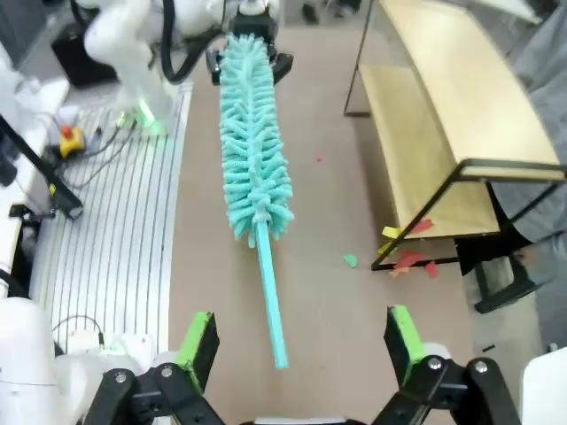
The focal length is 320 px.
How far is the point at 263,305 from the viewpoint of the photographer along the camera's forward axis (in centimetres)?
57.6

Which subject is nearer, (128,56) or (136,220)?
(128,56)

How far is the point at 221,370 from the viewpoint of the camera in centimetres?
52.4

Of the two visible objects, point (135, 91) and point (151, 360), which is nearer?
point (151, 360)

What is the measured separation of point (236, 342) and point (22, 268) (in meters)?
0.720

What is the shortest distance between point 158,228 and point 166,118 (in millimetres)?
371

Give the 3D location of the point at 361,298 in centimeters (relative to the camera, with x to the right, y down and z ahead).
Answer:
(15.1, 14.9, 58.1)

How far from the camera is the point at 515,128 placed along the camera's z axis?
1.060 ft

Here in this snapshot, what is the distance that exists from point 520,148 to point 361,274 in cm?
37.8

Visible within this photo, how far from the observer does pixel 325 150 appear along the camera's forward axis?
0.717 meters

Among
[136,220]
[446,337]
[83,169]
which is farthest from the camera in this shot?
[83,169]

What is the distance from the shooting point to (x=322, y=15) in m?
2.325

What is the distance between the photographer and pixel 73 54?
1714 millimetres

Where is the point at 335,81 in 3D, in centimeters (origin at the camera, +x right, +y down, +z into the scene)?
(14.5, -38.3, 81.3)

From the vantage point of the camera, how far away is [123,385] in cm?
8.1

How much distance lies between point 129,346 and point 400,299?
0.603 m

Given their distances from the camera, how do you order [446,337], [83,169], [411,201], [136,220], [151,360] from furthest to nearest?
1. [83,169]
2. [136,220]
3. [151,360]
4. [446,337]
5. [411,201]

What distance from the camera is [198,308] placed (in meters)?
0.570

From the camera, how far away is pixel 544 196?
1.169ft

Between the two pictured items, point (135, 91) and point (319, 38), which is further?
point (319, 38)

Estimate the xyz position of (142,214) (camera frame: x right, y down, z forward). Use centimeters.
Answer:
(-37.7, -1.5, 80.1)

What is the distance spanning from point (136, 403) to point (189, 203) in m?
0.604

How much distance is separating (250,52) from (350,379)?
555mm
